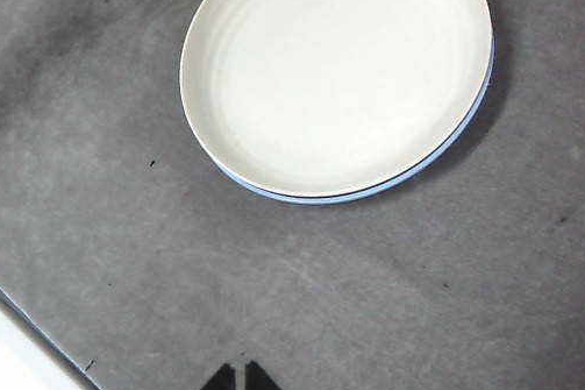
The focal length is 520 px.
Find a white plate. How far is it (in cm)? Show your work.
Position in the image: (325, 84)
Endpoints: (182, 89), (483, 89)
Apparent size = 483 - 182 = 301 px
Actual size ≈ 20.2 cm
Distance from the camera = focal length * actual size / apparent size = 520 * 20.2 / 301 = 34.9 cm
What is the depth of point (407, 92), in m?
0.344
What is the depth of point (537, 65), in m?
0.330
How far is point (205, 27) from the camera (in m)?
0.406
